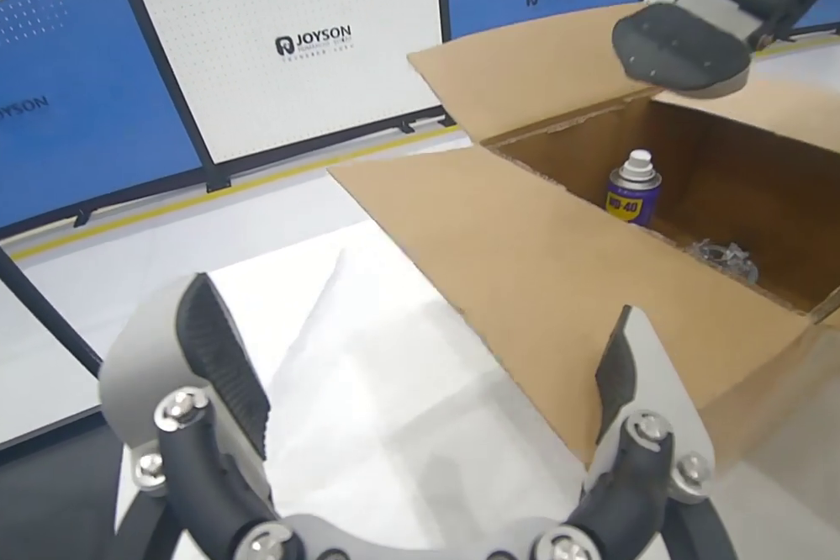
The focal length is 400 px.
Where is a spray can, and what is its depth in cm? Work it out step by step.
Pixel: (632, 185)
Endpoints: (609, 179), (660, 192)
Span in pixels = sqrt((660 - 609)^2 + (192 - 179)^2) = 53 px
Actual span: about 4.4 cm
Depth = focal length * actual span / span in pixels = 400 * 4.4 / 53 = 33.2 cm
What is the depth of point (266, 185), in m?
2.27
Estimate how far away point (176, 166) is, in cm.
221.3
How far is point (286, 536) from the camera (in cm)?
5.7
